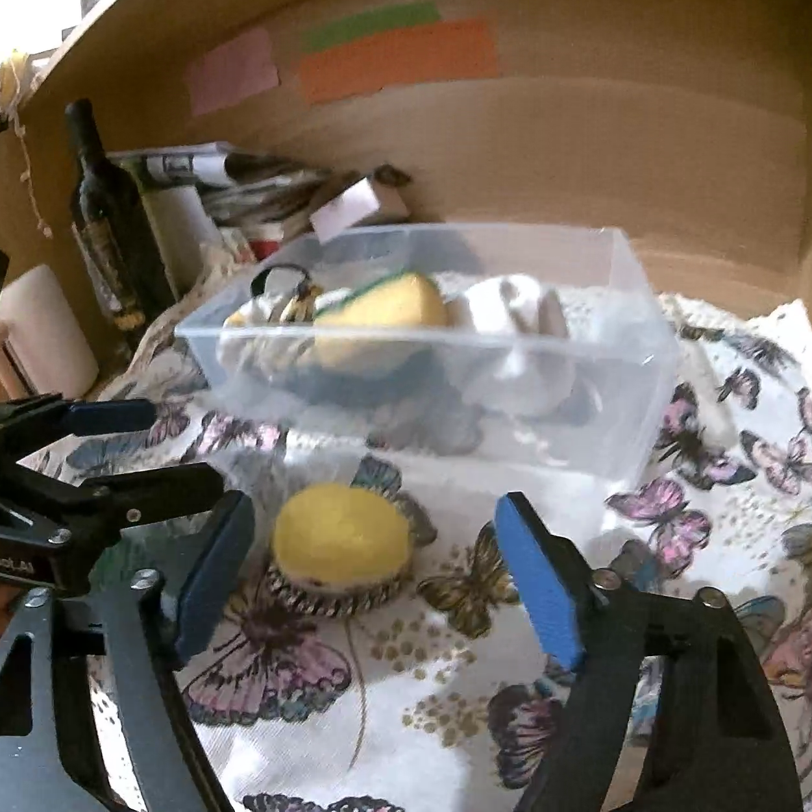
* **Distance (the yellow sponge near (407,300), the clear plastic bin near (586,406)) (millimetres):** 88
